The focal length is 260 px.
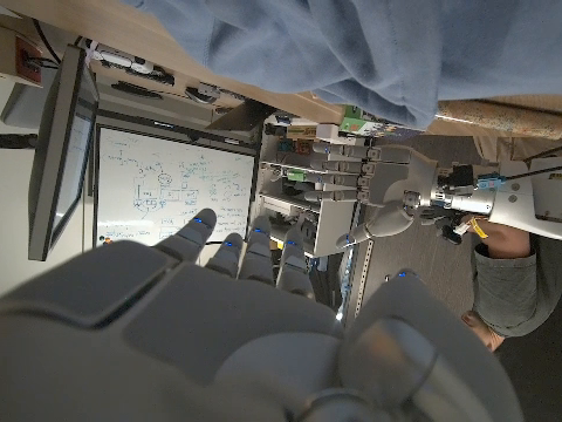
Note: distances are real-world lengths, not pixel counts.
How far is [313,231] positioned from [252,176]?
0.720 meters

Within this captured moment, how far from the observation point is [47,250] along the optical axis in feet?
1.788

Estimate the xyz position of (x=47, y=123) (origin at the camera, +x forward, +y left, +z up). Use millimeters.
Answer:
(535, 423, 147)

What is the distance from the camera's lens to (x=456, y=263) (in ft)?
5.464

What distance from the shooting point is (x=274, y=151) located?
8.403 ft

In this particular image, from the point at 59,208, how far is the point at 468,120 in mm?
780

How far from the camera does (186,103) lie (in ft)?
6.689

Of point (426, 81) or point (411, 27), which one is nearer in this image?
point (411, 27)

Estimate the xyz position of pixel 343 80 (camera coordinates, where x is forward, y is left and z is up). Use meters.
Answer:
(0.275, -0.068, 0.129)

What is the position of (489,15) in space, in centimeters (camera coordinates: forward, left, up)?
(12.2, -10.6, 9.1)

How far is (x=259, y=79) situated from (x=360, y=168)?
0.210m

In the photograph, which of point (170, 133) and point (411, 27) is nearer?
point (411, 27)

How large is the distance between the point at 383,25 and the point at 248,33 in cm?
13.2

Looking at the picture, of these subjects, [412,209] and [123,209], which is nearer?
[412,209]

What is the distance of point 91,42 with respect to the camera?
554 millimetres

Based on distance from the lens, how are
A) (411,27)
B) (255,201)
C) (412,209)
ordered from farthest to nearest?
(255,201), (412,209), (411,27)

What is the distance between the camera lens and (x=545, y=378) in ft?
3.878

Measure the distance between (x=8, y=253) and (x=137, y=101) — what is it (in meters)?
1.183

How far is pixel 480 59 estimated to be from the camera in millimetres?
145

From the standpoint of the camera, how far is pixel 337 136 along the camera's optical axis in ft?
2.725

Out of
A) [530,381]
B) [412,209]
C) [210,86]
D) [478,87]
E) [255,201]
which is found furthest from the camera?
[255,201]

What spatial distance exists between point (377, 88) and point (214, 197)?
6.987 feet

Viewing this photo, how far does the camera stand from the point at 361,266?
2183 mm
